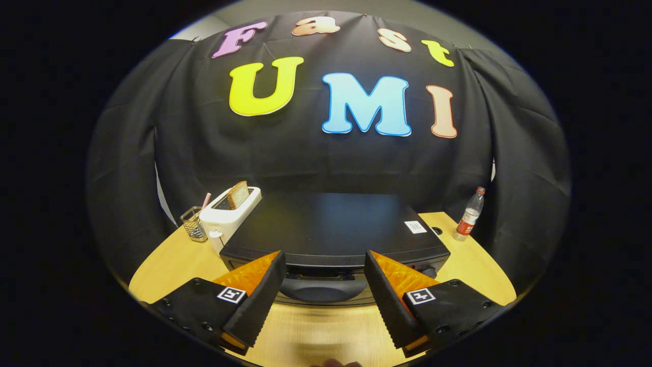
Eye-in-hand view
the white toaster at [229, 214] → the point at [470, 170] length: 1.002 m
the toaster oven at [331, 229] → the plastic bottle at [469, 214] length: 0.502 m
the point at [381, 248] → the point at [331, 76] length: 0.640 m
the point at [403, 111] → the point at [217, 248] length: 0.793 m
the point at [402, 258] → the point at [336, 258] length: 0.085 m
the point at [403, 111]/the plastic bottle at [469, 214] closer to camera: the plastic bottle at [469, 214]
